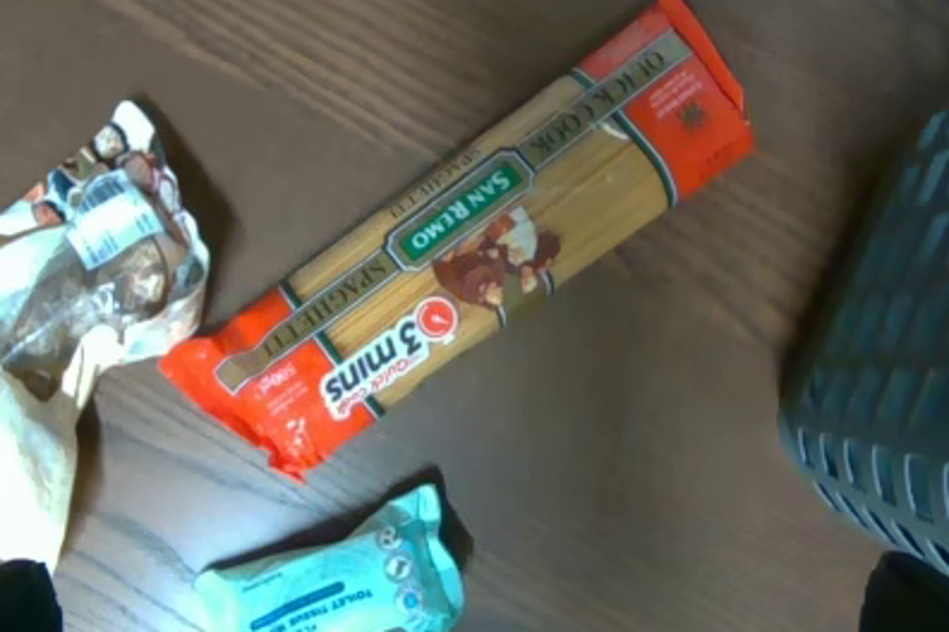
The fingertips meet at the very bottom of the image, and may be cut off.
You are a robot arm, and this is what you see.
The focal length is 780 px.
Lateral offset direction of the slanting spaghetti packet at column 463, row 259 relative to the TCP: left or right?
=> right
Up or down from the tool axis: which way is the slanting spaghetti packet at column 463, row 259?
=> down
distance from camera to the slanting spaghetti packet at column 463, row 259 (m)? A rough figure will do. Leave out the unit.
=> 0.37
